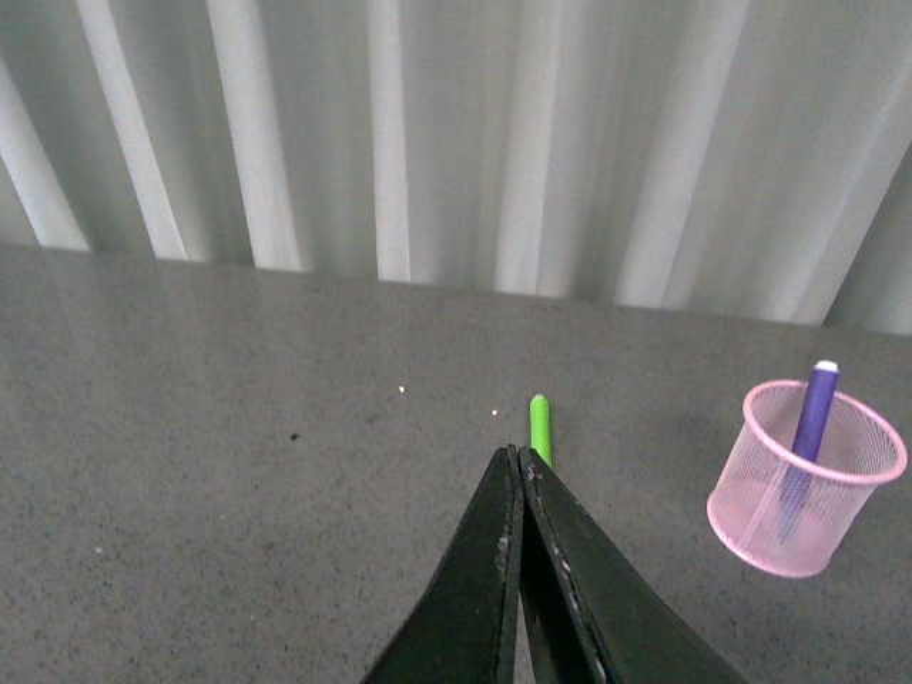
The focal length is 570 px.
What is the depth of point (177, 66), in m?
0.607
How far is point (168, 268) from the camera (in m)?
0.704
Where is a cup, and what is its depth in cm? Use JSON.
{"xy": [805, 480], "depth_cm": 32.6}
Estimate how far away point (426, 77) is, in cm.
56.0
